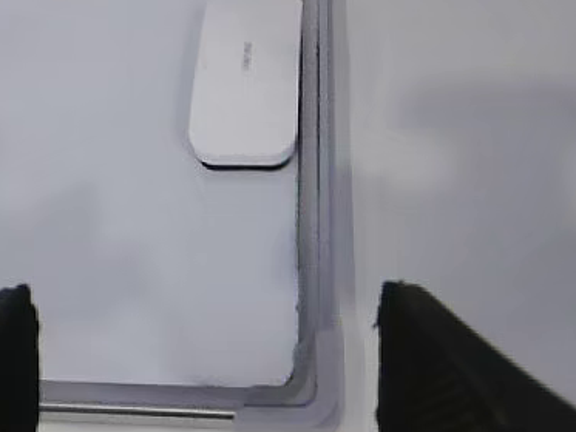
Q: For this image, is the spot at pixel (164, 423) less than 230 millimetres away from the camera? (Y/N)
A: N.
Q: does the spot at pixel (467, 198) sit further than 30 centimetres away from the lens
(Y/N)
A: Y.
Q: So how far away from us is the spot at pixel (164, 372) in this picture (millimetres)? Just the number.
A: 375
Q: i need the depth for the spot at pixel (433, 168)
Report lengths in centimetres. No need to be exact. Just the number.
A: 44
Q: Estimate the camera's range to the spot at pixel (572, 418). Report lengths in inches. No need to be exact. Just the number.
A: 3
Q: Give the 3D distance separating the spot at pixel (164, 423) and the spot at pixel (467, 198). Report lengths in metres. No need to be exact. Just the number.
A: 0.20
